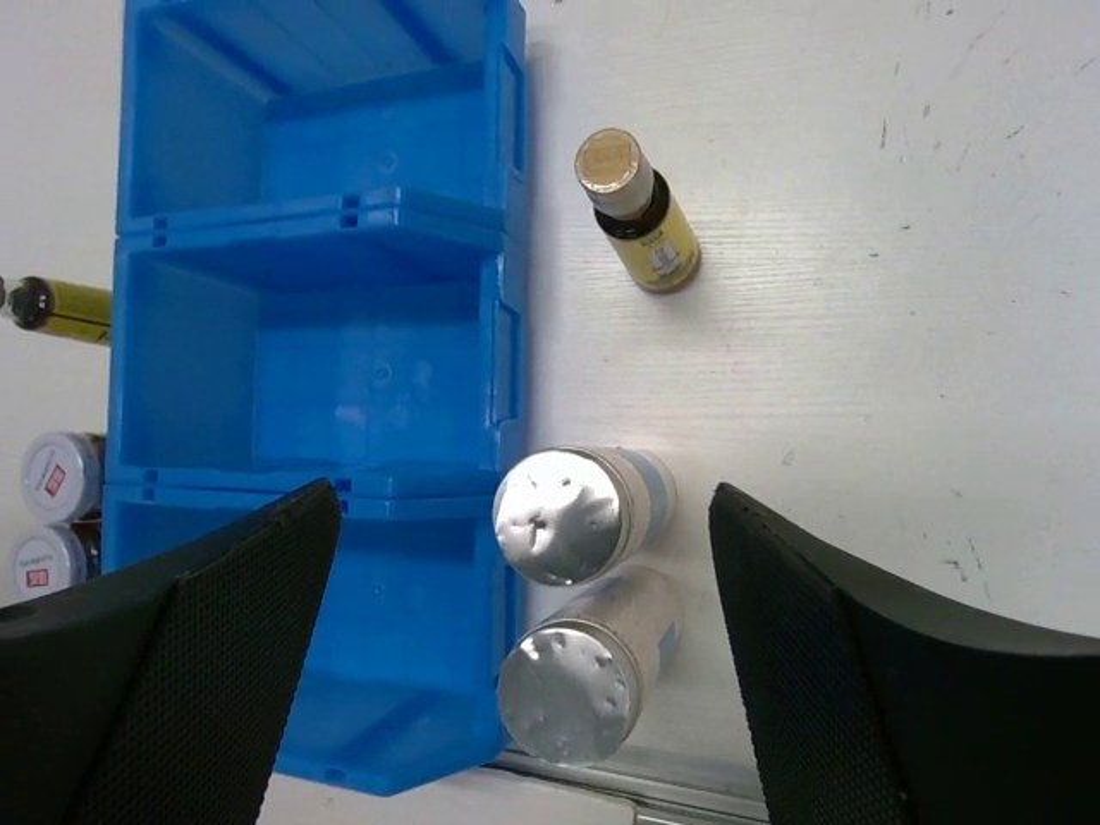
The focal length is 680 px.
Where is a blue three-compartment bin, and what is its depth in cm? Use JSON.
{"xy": [322, 253], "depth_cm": 39.9}
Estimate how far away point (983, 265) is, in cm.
35.8
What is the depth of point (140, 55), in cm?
41.5
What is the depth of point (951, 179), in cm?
36.5
